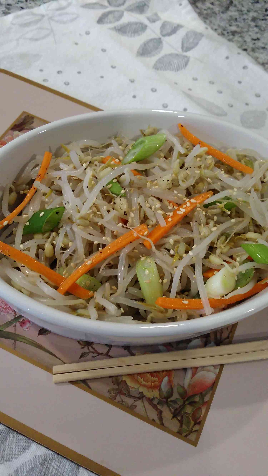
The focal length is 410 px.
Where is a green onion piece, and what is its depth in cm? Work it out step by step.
Location: (149, 280)
Edges: (144, 259), (154, 303)
Span in the image = sqrt((154 - 144)**2 + (303 - 259)**2) = 45 px
Physical span ~ 3.1 cm
Distance = focal length * physical span / span in the image = 410 * 3.1 / 45 = 28.2 cm
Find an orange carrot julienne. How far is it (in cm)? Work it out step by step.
Location: (103, 255)
Edges: (57, 290), (145, 225)
Span in the image = sqrt((145 - 57)**2 + (290 - 225)**2) = 109 px
Physical span ~ 7.7 cm
Distance = focal length * physical span / span in the image = 410 * 7.7 / 109 = 29.0 cm
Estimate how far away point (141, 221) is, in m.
0.31
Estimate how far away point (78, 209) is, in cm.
30.7
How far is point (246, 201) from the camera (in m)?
0.32
